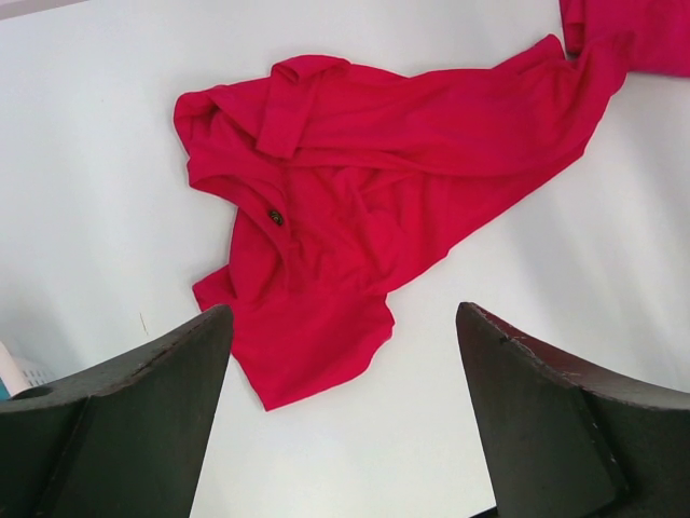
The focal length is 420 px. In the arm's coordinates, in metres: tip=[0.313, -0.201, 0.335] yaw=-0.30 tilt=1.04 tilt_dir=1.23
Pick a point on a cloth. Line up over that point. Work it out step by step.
Cloth: pixel (358, 169)
Spot straight below the gripper: (324, 324)
Gap right in the image: about 0.037 m
Gap up in the image: about 0.173 m
Image right, in the arm's axes = (cos(yaw), sin(yaw)) = (cos(-0.30), sin(-0.30)) = (0.955, -0.296)
Image up, in the arm's axes = (-sin(yaw), cos(yaw)) = (0.296, 0.955)
Move = gap right * image right + gap up * image up = 0.037 * (0.955, -0.296) + 0.173 * (0.296, 0.955) = (0.087, 0.154) m
New position = tip + move = (0.313, -0.201) + (0.087, 0.154) = (0.400, -0.047) m
Length of the move = sqrt(0.087^2 + 0.154^2) = 0.177 m
Lined up to begin with (within 0.02 m)? 0.177 >= 0.02, so no
